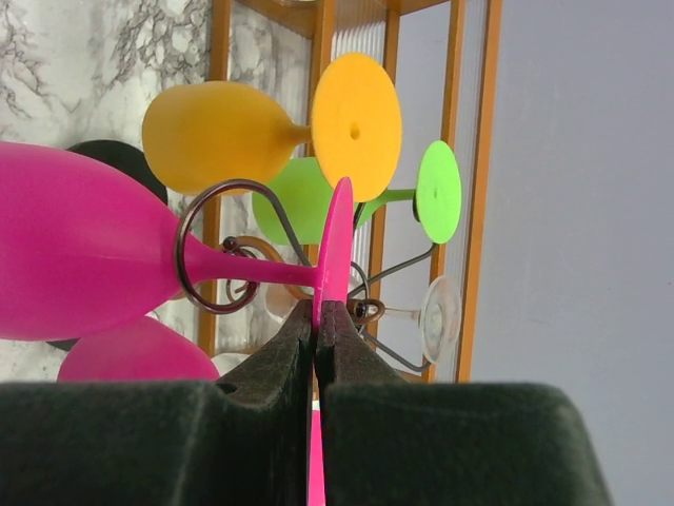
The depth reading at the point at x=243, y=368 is 3.4 inches.
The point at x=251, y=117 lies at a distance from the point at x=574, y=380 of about 21.4 inches.
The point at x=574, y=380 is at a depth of 22.0 inches.
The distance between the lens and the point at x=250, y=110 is 10.5 inches.
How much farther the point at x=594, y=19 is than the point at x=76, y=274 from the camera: 16.1 inches.
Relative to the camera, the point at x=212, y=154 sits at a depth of 10.5 inches.
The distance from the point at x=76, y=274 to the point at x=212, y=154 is 5.8 inches.
